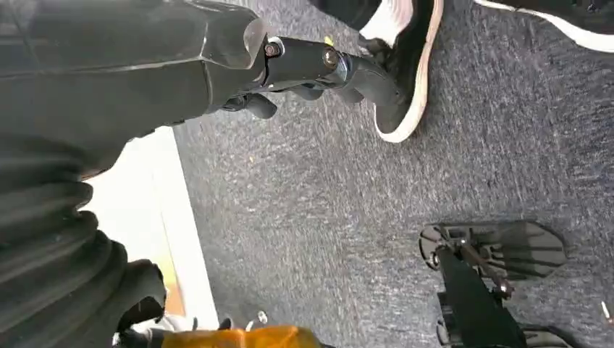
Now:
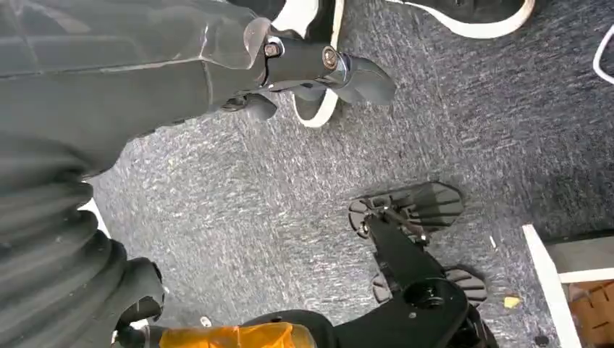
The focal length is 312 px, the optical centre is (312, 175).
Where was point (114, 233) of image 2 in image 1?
[198, 217]
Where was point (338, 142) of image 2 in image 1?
[418, 161]
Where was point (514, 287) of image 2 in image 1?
out of view
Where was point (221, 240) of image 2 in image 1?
[286, 241]
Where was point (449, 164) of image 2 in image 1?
[552, 204]
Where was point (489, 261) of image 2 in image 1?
[597, 333]
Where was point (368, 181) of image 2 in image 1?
[446, 208]
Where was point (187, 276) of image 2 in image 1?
[252, 269]
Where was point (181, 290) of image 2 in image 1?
[245, 281]
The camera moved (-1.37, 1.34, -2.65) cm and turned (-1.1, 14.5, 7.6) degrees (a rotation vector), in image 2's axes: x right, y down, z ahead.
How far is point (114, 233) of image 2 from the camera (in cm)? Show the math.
Match in image 1: (198, 217)
Lens distortion: small
With the camera's turn undone = (198, 217) rotated by (1.1, -14.5, -7.6) degrees = (105, 239)
Disparity in x = 105 − 114 = -9 px, too small to triangulate
Depth by eye ≈ 123.5 cm
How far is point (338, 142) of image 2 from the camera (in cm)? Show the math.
Match in image 1: (418, 161)
Lens distortion: small
With the camera's turn undone = (418, 161) rotated by (1.1, -14.5, -7.6) degrees = (333, 148)
Disparity in y = 148 − 142 = 6 px, too small to triangulate
Depth by eye ≈ 68.9 cm
